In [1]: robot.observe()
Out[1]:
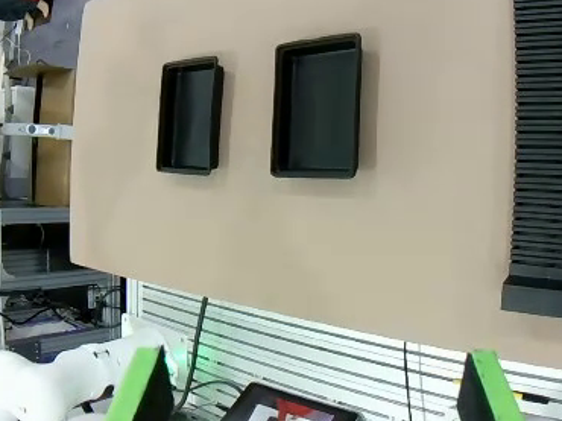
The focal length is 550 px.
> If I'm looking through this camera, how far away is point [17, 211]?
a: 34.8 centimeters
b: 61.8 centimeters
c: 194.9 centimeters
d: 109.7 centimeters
c
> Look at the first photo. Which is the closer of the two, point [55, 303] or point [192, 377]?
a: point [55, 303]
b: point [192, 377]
b
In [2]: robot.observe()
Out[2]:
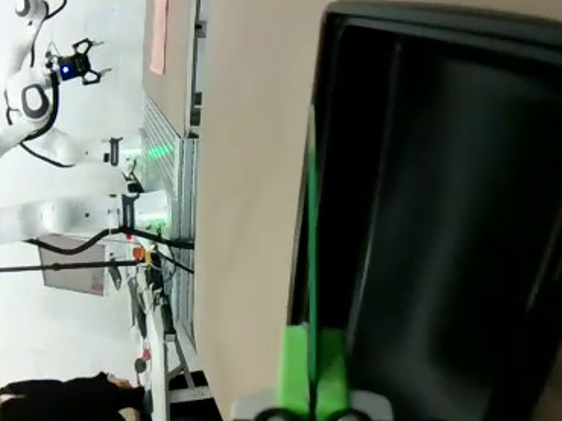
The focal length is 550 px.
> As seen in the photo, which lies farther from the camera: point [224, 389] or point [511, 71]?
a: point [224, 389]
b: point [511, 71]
a
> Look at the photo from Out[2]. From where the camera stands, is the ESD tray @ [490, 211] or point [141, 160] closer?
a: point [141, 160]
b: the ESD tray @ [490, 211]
b
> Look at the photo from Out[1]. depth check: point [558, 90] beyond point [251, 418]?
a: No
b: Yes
a
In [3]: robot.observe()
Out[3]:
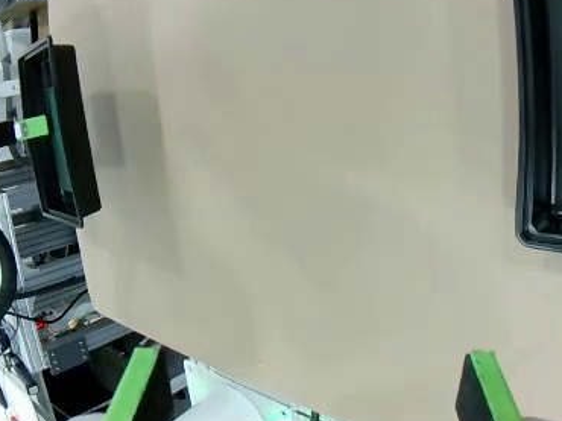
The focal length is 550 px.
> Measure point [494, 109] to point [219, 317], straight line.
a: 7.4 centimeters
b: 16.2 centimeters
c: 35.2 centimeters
c
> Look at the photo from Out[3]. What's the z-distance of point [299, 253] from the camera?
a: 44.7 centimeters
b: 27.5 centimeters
a
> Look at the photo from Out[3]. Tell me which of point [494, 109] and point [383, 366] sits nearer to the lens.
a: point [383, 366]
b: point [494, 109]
b
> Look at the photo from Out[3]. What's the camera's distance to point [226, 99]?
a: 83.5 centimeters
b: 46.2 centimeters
b
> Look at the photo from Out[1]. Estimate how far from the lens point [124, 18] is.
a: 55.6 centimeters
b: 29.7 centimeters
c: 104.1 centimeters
c
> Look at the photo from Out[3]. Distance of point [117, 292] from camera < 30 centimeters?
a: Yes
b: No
b
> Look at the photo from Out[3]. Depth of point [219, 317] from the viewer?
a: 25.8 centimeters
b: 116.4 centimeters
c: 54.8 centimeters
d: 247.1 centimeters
c
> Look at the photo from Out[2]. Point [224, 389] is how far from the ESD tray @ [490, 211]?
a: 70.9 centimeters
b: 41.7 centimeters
b
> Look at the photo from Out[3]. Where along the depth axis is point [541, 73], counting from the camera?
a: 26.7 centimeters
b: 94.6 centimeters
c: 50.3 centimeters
a
